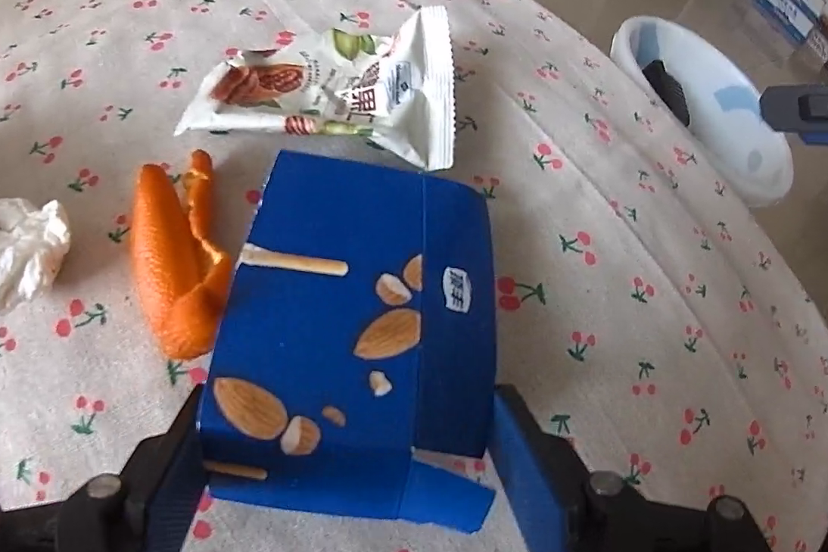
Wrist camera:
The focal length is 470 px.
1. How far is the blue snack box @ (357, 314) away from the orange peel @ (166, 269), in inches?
approx. 2.1 in
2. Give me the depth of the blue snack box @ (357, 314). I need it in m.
approx. 0.116 m
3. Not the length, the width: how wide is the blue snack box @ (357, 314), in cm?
approx. 7.1 cm
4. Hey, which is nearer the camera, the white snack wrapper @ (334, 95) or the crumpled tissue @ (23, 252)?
the crumpled tissue
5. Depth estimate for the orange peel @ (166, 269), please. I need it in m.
approx. 0.121 m
